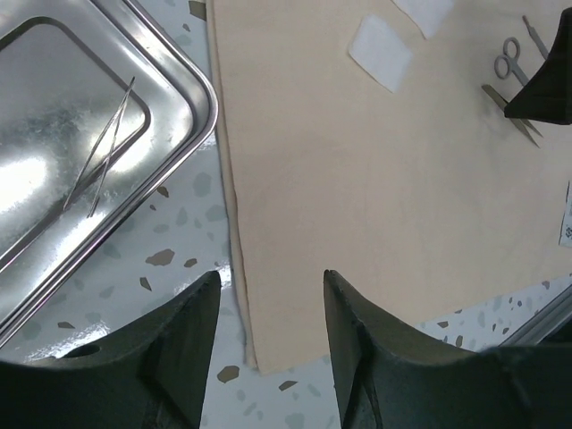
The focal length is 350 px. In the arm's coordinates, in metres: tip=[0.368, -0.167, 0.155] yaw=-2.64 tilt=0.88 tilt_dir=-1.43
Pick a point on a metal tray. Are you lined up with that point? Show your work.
Metal tray: pixel (72, 54)
Going straight down, the gripper lands at: (207, 241)
Error right in the picture: about -0.091 m
Error up in the picture: about 0.130 m
Picture right, in the arm's axes = (cos(yaw), sin(yaw)) = (cos(-2.64), sin(-2.64)) = (-0.877, -0.481)
Picture up, in the arm's axes = (-sin(yaw), cos(yaw)) = (0.481, -0.877)
Move = error right * picture right + error up * picture up = -0.091 * (-0.877, -0.481) + 0.130 * (0.481, -0.877) = (0.142, -0.070) m
Goal = tip + move = (0.368, -0.167) + (0.142, -0.070) = (0.510, -0.237) m
Distance to move = sqrt(0.142^2 + (-0.070)^2) = 0.158 m
Lined up (within 0.02 m)? 0.158 >= 0.02, so no
